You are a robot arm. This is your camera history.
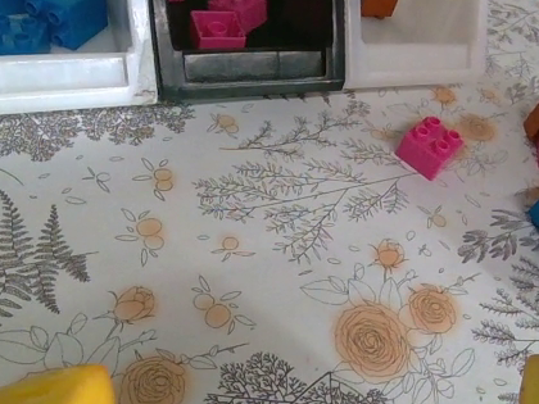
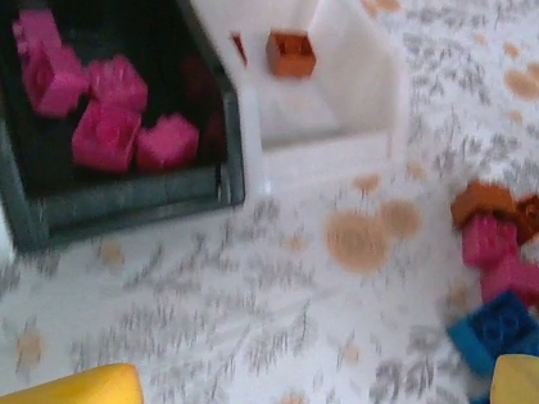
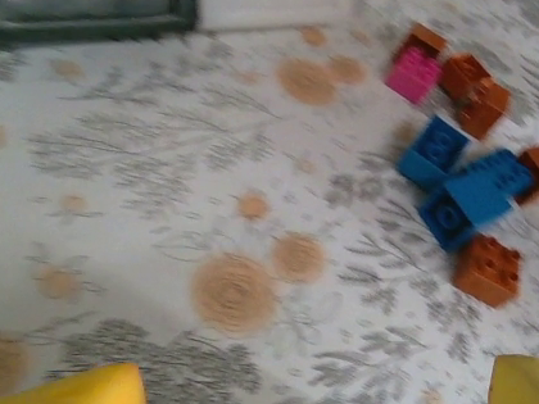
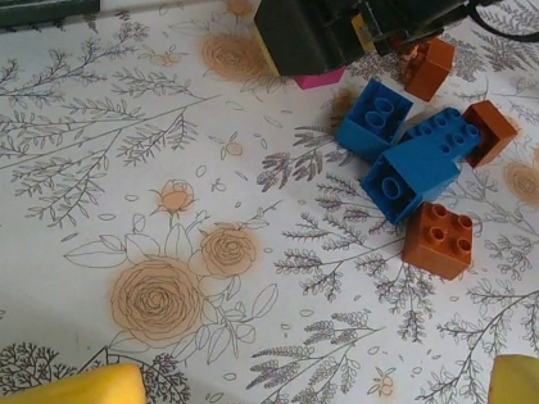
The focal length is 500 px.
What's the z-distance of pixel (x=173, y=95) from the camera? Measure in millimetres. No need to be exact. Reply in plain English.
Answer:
296 mm, roughly.
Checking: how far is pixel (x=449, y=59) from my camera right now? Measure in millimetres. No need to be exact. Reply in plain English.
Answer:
Around 339 mm.
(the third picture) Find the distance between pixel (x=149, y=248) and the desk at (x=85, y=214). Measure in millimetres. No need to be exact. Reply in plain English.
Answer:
approx 34 mm
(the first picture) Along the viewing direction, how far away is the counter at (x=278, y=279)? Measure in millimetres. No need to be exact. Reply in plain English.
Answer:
Roughly 261 mm.
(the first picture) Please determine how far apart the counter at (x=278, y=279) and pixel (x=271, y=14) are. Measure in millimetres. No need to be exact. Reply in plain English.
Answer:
It's about 230 mm.
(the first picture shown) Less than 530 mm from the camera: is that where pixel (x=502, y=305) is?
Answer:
yes
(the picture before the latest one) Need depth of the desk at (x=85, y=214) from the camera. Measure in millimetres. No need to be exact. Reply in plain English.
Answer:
Roughly 246 mm from the viewpoint.
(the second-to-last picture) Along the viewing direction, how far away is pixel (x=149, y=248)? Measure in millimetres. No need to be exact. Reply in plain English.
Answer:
Roughly 246 mm from the viewpoint.
